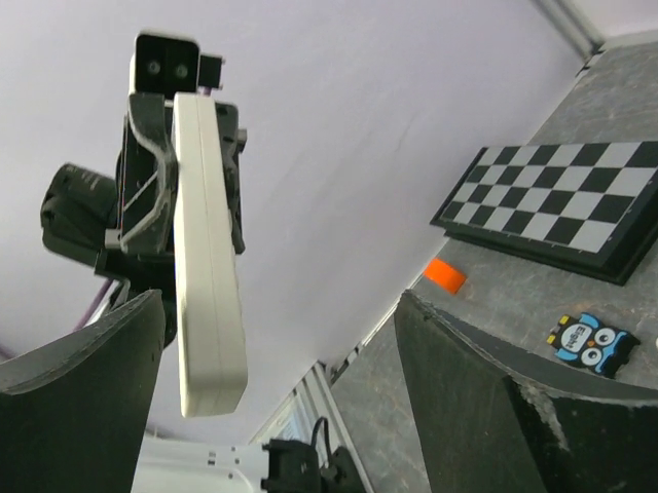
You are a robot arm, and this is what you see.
(1) Find the distance between the point at [326, 279] and the camera. Report lengths in mm.
Solution: 809
(2) Find the distance between the point at [277, 471] and the camera. Report lengths in mm.
Solution: 500
(3) Find the distance between the point at [623, 362] and the camera. Report lengths in mm.
Solution: 440
(4) Find the distance between the point at [329, 377] and the camera. Report lengths in mm.
Solution: 818
